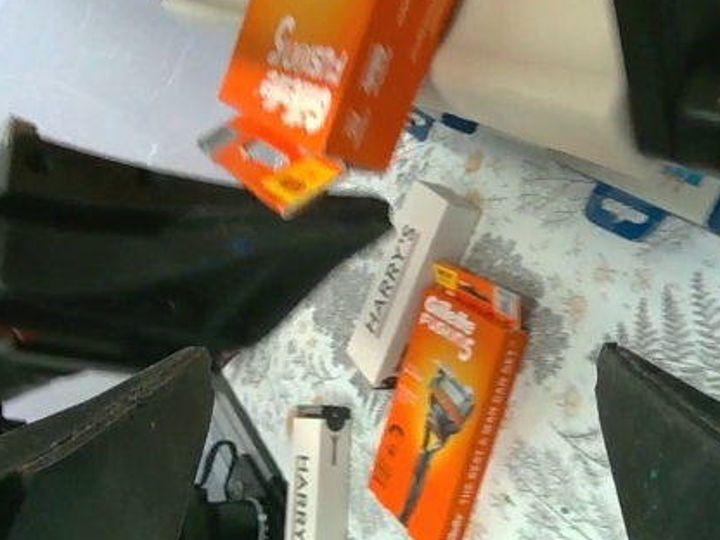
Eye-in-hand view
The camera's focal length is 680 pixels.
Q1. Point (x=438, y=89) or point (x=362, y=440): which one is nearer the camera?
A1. point (x=438, y=89)

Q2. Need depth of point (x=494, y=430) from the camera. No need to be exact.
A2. ~470 mm

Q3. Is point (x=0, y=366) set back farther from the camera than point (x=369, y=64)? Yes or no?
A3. yes

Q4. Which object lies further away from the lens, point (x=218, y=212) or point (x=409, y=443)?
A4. point (x=409, y=443)

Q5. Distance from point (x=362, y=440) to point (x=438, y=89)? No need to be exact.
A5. ~467 mm

